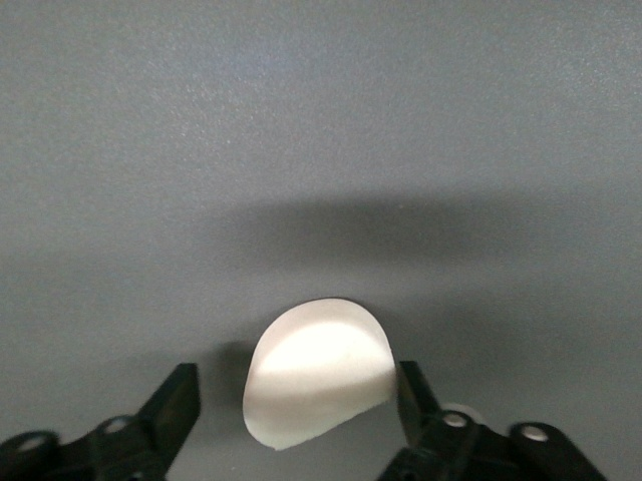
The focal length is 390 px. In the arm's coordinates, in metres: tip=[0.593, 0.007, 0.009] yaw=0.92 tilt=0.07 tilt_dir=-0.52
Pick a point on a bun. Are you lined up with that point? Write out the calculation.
Bun: at (316, 372)
Where the gripper would land: (299, 391)
Error right in the picture: about 0.007 m
Error up in the picture: about 0.020 m
Picture right, in the arm's axes = (cos(yaw), sin(yaw)) = (cos(0.92), sin(0.92)) = (0.606, 0.796)
Picture up, in the arm's axes = (-sin(yaw), cos(yaw)) = (-0.796, 0.606)
Move = error right * picture right + error up * picture up = 0.007 * (0.606, 0.796) + 0.020 * (-0.796, 0.606) = (-0.012, 0.018) m
Goal = tip + move = (0.593, 0.007) + (-0.012, 0.018) = (0.581, 0.025) m
Length of the move = sqrt((-0.012)^2 + 0.018^2) = 0.022 m
Lined up (within 0.02 m)? 0.022 >= 0.02, so no
